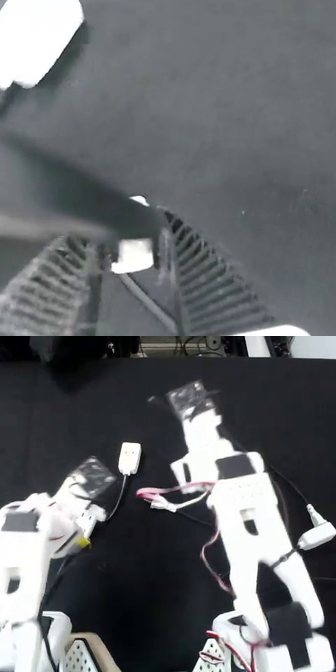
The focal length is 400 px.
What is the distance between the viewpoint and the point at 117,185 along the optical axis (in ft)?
0.747

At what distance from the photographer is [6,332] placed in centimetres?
8.2

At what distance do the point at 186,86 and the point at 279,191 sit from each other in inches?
3.25

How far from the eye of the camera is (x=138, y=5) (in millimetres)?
236

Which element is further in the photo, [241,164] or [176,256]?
[241,164]

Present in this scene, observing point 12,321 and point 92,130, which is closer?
point 12,321

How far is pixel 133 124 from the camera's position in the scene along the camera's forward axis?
231 millimetres

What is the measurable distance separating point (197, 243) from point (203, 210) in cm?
11.9

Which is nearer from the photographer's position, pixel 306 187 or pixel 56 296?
pixel 56 296

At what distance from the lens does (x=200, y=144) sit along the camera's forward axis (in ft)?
0.765

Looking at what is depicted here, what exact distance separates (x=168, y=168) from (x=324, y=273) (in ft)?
0.357

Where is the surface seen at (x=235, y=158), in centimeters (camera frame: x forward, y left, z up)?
(23.4, -4.0, 0.6)

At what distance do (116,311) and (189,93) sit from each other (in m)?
0.131

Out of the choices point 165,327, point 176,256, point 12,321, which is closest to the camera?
point 12,321

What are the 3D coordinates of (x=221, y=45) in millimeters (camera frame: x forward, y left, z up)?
(239, -32, 73)

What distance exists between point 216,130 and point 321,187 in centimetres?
7.0

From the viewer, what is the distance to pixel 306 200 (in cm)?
23.4

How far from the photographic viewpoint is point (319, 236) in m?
0.233

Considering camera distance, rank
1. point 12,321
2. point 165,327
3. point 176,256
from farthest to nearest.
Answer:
point 165,327 → point 176,256 → point 12,321

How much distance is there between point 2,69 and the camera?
21.9 cm

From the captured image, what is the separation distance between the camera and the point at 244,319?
3.41 inches

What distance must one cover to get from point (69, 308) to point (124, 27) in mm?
185

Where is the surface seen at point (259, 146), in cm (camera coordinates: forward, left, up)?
(23.5, -5.4, 1.3)
